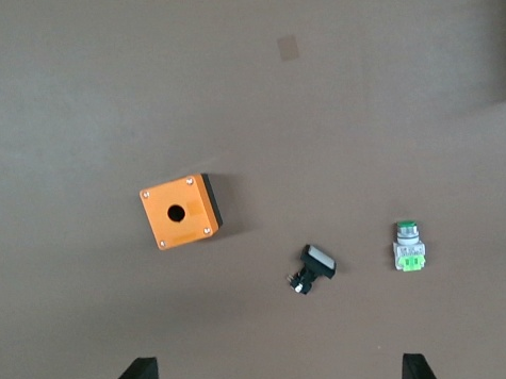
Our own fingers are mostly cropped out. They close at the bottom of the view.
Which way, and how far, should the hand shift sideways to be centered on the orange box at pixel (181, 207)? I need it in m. Around 0.145 metres to the left.
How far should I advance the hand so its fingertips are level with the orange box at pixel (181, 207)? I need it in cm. Around 34.1 centimetres forward.
